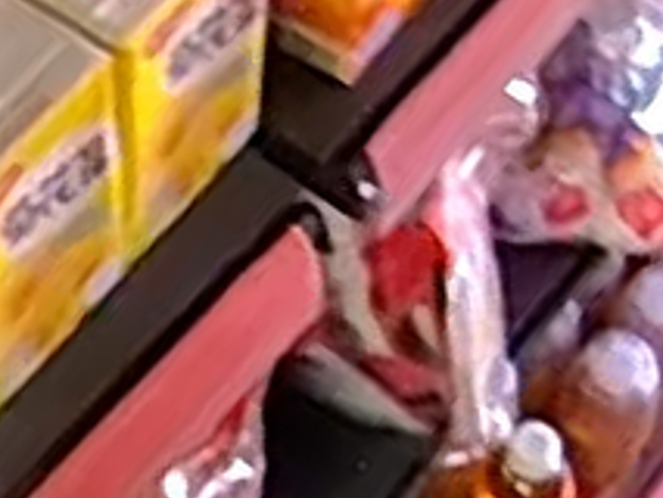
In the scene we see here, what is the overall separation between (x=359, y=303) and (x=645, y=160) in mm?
255

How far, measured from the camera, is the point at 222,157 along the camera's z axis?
1.919 ft

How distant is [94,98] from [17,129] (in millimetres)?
27

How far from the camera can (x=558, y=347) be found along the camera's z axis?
133.3 centimetres

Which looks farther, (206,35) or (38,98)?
(206,35)

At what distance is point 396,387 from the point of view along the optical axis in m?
0.908

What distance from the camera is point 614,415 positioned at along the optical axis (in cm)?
134.3

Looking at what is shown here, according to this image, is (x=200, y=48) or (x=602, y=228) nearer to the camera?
(x=200, y=48)

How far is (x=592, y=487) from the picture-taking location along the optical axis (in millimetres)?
1340

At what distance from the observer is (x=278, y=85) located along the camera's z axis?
0.609 meters

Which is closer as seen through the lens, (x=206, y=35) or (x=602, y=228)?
(x=206, y=35)

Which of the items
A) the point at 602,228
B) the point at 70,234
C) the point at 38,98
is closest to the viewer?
the point at 38,98

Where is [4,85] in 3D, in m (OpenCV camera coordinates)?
(-0.082, -0.041, 0.477)

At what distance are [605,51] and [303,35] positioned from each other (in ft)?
1.372

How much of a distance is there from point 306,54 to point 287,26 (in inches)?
0.48

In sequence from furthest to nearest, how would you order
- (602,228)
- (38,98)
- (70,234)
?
1. (602,228)
2. (70,234)
3. (38,98)

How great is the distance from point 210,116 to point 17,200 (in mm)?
92

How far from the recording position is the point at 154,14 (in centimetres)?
49.3

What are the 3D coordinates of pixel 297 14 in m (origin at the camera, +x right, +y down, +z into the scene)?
(-0.011, -0.074, 0.600)

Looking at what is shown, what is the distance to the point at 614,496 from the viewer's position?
135.3cm

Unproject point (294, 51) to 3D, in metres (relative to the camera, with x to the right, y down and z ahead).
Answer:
(-0.012, -0.063, 0.611)

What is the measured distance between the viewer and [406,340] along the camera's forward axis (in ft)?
2.854

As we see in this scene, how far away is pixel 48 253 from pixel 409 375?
1.335 feet
